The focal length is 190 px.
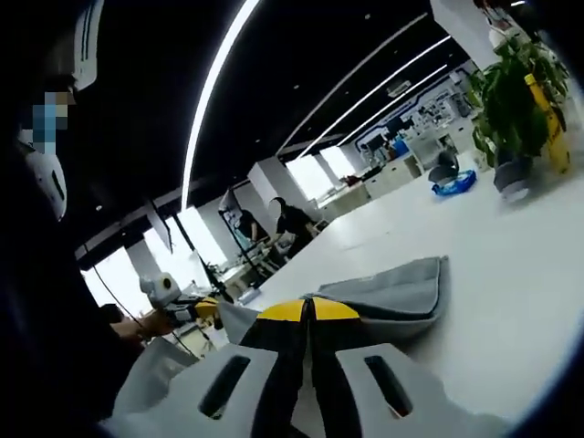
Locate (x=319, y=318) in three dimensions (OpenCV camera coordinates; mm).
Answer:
(8, 50, 80)

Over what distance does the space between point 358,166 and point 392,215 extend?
5.08m

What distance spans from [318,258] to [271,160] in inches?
179.22

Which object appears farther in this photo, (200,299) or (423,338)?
(200,299)

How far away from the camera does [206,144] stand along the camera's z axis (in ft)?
9.96

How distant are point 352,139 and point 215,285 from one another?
5634 mm

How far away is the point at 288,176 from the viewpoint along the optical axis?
199.11 inches

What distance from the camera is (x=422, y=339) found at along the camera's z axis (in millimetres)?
176

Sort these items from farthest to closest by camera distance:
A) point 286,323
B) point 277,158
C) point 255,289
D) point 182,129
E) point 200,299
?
point 277,158 → point 182,129 → point 255,289 → point 200,299 → point 286,323

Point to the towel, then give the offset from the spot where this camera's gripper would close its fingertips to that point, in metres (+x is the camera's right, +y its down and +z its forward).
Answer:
(401, 289), offset (0.161, 0.082, 0.163)

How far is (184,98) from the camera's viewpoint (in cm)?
183.1

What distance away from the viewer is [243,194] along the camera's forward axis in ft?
16.88

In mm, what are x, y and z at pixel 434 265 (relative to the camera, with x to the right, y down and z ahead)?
(238, 96, 281)

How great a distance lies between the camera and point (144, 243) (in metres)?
3.47

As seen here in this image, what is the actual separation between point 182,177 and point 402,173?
3.64 m

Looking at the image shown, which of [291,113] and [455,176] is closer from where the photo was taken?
[455,176]

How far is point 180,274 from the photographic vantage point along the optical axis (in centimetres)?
373.5

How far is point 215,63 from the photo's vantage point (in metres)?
1.28
